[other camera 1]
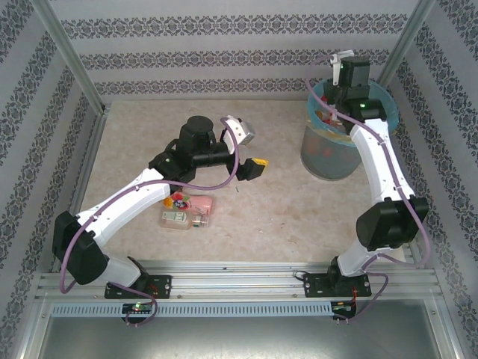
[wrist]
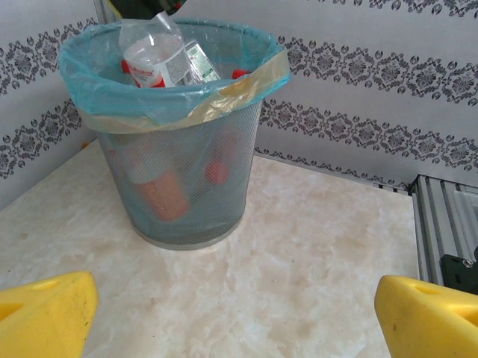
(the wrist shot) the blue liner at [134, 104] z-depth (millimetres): 273
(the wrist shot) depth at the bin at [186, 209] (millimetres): 411
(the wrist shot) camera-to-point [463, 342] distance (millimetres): 60
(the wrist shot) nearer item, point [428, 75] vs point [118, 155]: point [118, 155]
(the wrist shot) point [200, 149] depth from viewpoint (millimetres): 336
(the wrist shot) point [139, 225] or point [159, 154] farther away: point [139, 225]
